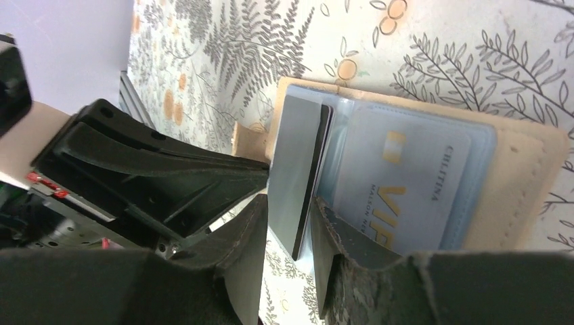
Would panning the wrist camera slightly right bring the whitish card at (400,183) nearer the image centre?
=> yes
In a left-right mirrored copy of the photo, which side of the grey credit card at (294,156) is the whitish card at (400,183) on, right or left?
=> left
